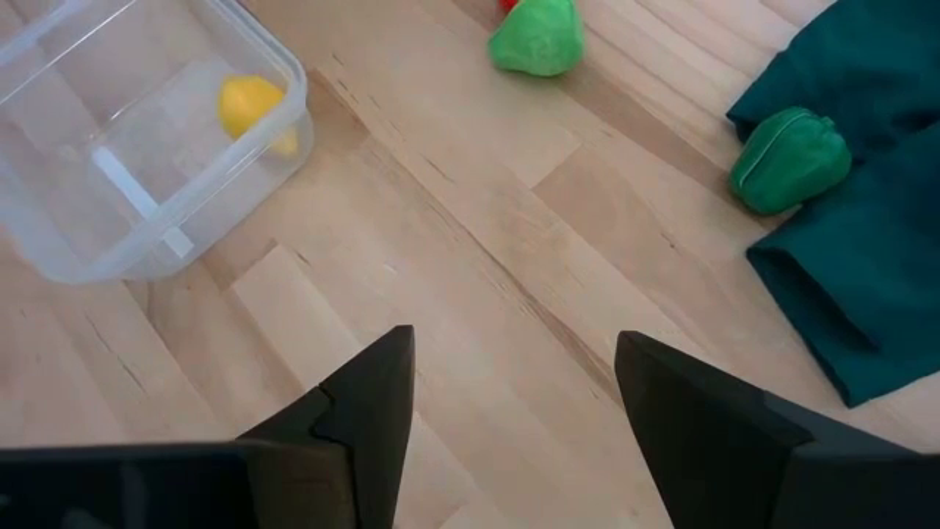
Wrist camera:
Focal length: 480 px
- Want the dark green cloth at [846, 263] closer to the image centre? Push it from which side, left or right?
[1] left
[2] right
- 2
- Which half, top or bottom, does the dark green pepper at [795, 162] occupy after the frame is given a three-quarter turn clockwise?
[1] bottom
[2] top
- 2
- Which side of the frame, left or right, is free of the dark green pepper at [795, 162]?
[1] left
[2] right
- 1
